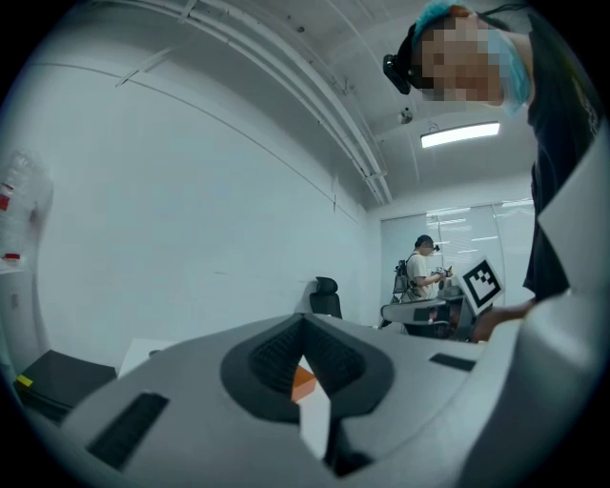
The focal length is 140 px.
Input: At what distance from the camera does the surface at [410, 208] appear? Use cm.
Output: 232.8cm
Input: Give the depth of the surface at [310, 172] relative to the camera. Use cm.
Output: 156.1cm
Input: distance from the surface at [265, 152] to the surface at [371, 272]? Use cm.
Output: 256.1cm
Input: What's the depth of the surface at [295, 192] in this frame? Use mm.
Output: 1346mm
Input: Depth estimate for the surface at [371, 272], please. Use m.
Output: 2.558m
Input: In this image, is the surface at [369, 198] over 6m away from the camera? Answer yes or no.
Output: No
